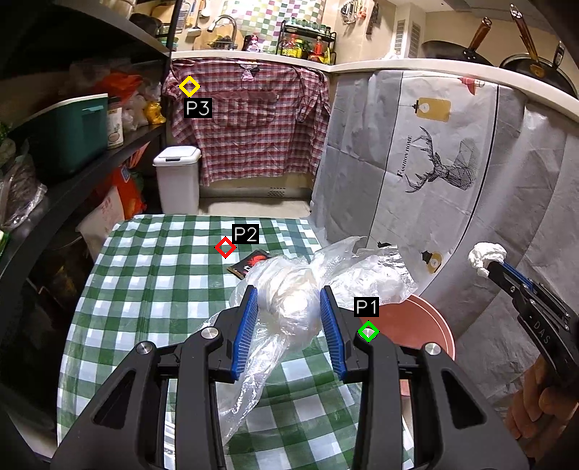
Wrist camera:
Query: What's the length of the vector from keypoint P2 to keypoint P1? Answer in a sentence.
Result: The vector from keypoint P2 to keypoint P1 has a length of 15.4 inches.
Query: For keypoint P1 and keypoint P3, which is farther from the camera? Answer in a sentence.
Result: Comparing keypoint P3 and keypoint P1, the more distant object is keypoint P3.
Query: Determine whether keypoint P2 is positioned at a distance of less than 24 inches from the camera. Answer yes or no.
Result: Yes.
